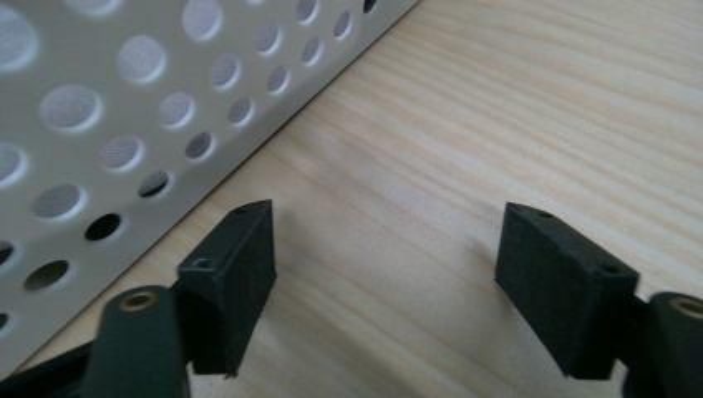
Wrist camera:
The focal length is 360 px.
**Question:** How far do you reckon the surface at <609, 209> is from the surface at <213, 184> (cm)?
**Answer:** The distance is about 12.8 cm.

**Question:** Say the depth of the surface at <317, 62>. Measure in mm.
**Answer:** Depth: 125 mm.

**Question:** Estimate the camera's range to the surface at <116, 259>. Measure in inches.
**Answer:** 4.2 in or so.

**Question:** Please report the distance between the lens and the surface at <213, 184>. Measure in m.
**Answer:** Its depth is about 0.119 m.

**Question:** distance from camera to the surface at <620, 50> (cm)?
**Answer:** About 14.4 cm from the camera.

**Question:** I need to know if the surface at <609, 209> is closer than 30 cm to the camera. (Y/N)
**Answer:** Y

